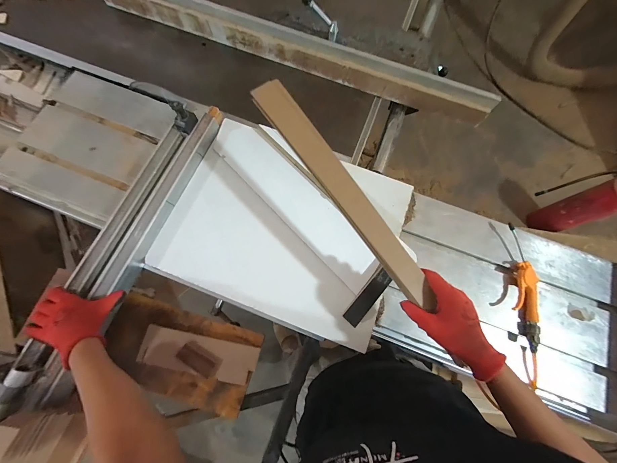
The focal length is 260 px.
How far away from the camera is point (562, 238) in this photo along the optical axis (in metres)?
1.293

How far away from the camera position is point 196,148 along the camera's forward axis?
635mm

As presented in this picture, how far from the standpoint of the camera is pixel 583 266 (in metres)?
0.628

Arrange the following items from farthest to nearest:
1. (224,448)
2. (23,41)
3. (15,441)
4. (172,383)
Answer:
(224,448) → (23,41) → (172,383) → (15,441)

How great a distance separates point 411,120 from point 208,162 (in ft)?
4.772

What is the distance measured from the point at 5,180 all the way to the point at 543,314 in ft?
4.341

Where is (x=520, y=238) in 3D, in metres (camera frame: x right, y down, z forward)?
(0.515, 0.017, 0.632)

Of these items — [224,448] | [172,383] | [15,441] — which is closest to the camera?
[15,441]

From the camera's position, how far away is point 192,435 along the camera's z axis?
119.7 centimetres

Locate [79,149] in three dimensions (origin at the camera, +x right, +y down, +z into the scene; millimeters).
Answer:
(-589, -209, 667)

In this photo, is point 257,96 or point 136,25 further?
point 136,25

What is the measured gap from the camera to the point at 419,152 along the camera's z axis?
67.35 inches

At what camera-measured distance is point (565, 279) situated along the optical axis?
24.36 inches

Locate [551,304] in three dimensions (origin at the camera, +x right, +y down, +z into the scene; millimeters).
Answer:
(560, 167, 599)

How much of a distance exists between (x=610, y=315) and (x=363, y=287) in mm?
569

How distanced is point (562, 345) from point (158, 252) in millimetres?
939

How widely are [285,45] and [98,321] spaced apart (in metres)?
0.807

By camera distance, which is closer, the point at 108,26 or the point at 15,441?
the point at 15,441

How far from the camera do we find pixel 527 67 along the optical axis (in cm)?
177.2

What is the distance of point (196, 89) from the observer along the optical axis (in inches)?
30.07

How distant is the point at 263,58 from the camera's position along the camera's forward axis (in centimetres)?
79.7

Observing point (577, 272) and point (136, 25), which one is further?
point (136, 25)

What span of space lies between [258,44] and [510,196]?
1.622m
